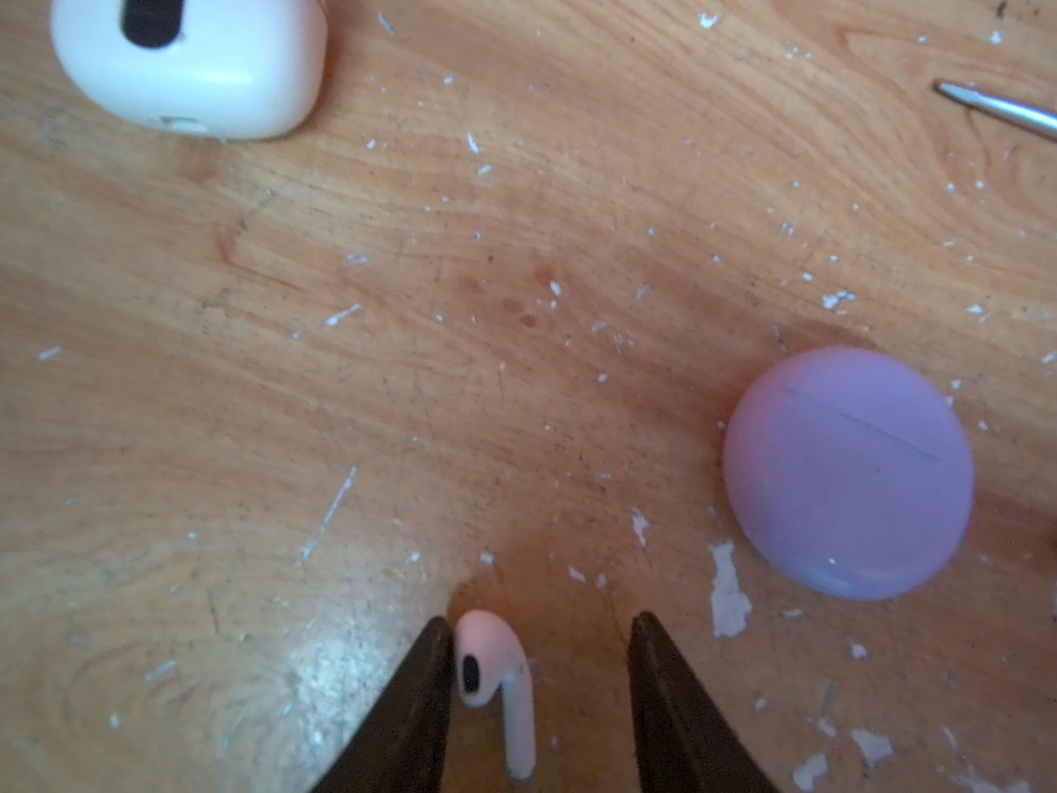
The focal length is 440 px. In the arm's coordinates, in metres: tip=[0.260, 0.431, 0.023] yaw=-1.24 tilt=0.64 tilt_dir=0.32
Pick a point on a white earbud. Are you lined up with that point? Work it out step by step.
White earbud: pixel (491, 662)
Going straight down, the gripper lands at: (539, 626)
Gap right in the image ≈ -0.010 m
Gap up in the image ≈ -0.004 m
Image right, in the arm's axes = (cos(yaw), sin(yaw)) = (cos(-1.24), sin(-1.24)) = (0.325, -0.946)
Image up, in the arm's axes = (-sin(yaw), cos(yaw)) = (0.946, 0.325)
Move = gap right × image right + gap up × image up = -0.010 × (0.325, -0.946) + (-0.004) × (0.946, 0.325) = (-0.007, 0.008) m
Target = tip + move = (0.260, 0.431) + (-0.007, 0.008) = (0.253, 0.439) m
Distance to move = √((-0.007)² + 0.008²) = 0.011 m
Lined up (within 0.02 m)? 0.011 < 0.02, so yes
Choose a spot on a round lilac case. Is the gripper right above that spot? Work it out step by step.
Round lilac case: pixel (847, 460)
Going straight down, the gripper lands at: (539, 626)
Gap right in the image ≈ 0.063 m
Gap up in the image ≈ 0.035 m
Image right, in the arm's axes = (cos(yaw), sin(yaw)) = (cos(-1.24), sin(-1.24)) = (0.325, -0.946)
Image up, in the arm's axes = (-sin(yaw), cos(yaw)) = (0.946, 0.325)
Move = gap right × image right + gap up × image up = 0.063 × (0.325, -0.946) + 0.035 × (0.946, 0.325) = (0.054, -0.048) m
Target = tip + move = (0.260, 0.431) + (0.054, -0.048) = (0.314, 0.383) m
Distance to move = √(0.054² + (-0.048)²) = 0.072 m
Lined up (within 0.02 m)? 0.072 ≥ 0.02, so no
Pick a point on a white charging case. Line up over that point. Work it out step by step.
White charging case: pixel (191, 67)
Going straight down, the gripper lands at: (539, 626)
Gap right in the image ≈ -0.072 m
Gap up in the image ≈ 0.110 m
Image right, in the arm's axes = (cos(yaw), sin(yaw)) = (cos(-1.24), sin(-1.24)) = (0.325, -0.946)
Image up, in the arm's axes = (-sin(yaw), cos(yaw)) = (0.946, 0.325)
Move = gap right × image right + gap up × image up = -0.072 × (0.325, -0.946) + 0.110 × (0.946, 0.325) = (0.081, 0.104) m
Target = tip + move = (0.260, 0.431) + (0.081, 0.104) = (0.341, 0.535) m
Distance to move = √(0.081² + 0.104²) = 0.132 m
Lined up to begin with (within 0.02 m)? 0.132 ≥ 0.02, so no
